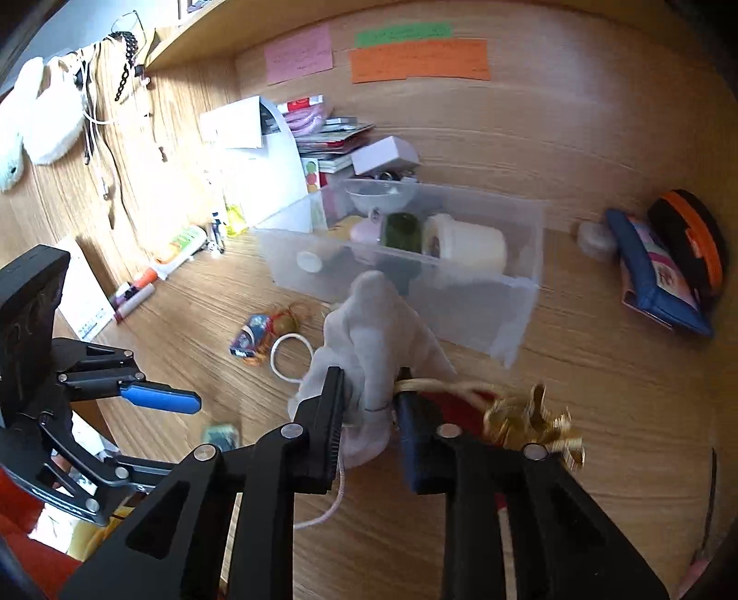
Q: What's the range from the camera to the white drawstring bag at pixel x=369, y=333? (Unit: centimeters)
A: 11.3
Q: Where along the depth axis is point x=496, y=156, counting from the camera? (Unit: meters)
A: 0.329
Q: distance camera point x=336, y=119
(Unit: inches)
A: 13.8
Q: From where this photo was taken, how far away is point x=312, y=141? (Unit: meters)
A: 0.328
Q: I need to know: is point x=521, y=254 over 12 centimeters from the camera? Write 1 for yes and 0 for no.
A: 1
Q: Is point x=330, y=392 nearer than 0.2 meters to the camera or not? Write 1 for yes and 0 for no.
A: 1
